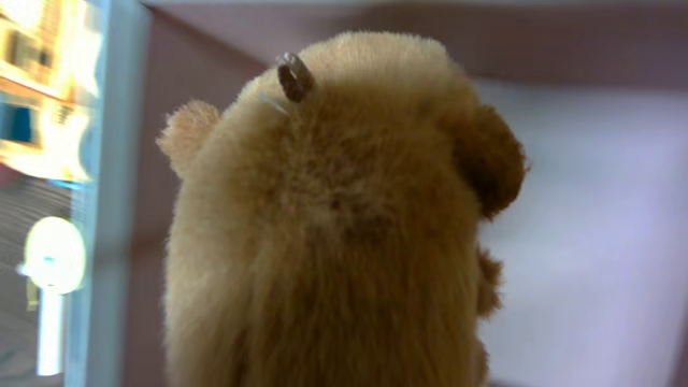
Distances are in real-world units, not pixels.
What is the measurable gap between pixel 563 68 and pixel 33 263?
325mm

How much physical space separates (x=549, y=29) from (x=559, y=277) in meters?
0.102

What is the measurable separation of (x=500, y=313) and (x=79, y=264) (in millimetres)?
244

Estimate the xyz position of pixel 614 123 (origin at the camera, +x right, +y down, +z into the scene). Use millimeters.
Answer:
(107, -27, 135)

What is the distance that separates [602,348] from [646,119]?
93 millimetres

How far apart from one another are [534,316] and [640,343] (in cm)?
3.8

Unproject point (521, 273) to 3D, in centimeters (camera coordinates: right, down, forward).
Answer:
(7.8, 3.5, 14.9)

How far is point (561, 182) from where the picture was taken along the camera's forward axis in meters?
0.142

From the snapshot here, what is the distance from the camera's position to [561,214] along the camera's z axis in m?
0.143

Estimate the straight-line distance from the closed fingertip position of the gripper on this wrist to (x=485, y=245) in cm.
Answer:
8.7

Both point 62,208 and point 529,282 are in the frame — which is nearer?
point 529,282

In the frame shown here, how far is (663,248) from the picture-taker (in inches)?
5.24

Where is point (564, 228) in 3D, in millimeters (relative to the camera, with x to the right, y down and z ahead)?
(92, 15, 143)

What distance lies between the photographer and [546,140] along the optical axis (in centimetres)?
14.3

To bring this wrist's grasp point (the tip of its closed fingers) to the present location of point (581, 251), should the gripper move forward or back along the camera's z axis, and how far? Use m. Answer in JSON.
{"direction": "forward", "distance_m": 0.047}

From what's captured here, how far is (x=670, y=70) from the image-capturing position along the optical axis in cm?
12.9

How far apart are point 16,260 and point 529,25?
13.97 inches

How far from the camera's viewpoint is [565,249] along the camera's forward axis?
143mm

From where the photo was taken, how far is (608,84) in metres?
0.135

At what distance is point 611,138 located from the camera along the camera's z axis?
13.6cm

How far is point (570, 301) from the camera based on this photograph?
144mm

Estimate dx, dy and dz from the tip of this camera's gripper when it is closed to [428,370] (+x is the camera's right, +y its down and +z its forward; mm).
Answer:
(13, -8, -43)

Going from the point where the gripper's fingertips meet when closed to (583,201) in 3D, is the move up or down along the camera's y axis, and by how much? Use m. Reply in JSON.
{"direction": "up", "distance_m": 0.031}

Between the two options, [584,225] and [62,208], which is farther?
[62,208]

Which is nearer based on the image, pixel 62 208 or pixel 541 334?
pixel 541 334
